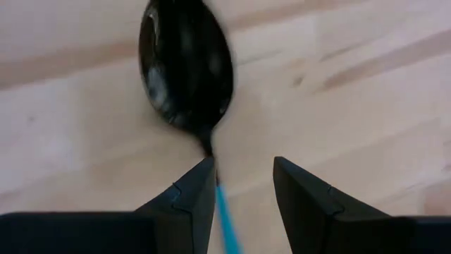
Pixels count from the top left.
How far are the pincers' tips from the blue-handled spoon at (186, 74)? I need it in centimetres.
5.2
